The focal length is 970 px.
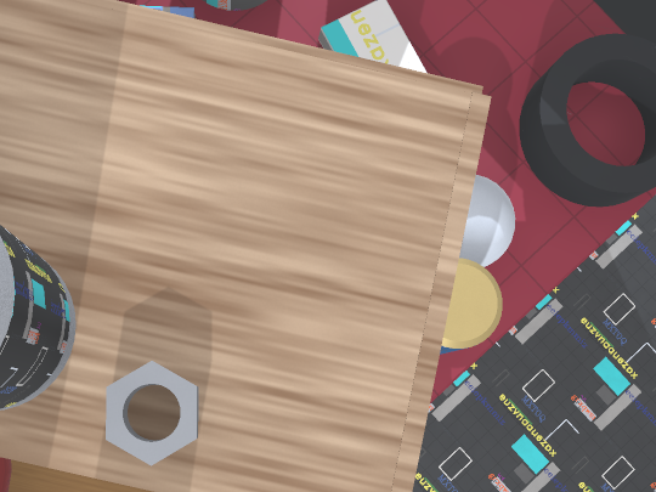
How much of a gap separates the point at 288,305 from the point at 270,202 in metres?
0.040

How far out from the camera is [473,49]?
73.1 centimetres

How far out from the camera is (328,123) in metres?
0.380

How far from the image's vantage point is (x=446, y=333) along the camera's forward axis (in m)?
0.558

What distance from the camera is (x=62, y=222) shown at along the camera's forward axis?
0.363 meters

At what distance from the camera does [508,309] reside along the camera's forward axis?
0.702 metres

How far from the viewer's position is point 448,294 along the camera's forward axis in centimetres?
37.4

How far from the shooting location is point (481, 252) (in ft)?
2.128

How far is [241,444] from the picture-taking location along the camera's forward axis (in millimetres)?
357

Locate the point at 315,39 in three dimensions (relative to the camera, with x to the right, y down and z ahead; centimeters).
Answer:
(-1.0, -15.2, 71.9)

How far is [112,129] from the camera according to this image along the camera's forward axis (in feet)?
1.218

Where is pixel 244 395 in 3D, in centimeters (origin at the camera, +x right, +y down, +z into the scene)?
(-3.1, 5.6, 36.0)

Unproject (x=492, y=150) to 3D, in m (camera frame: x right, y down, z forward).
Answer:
(0.120, -0.070, 0.720)
